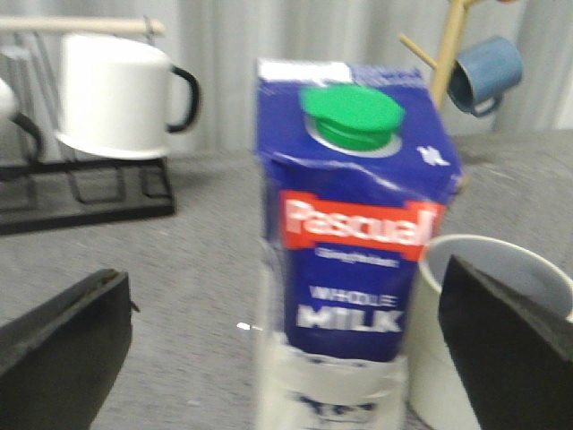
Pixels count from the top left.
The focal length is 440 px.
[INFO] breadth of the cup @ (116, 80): 122 millimeters
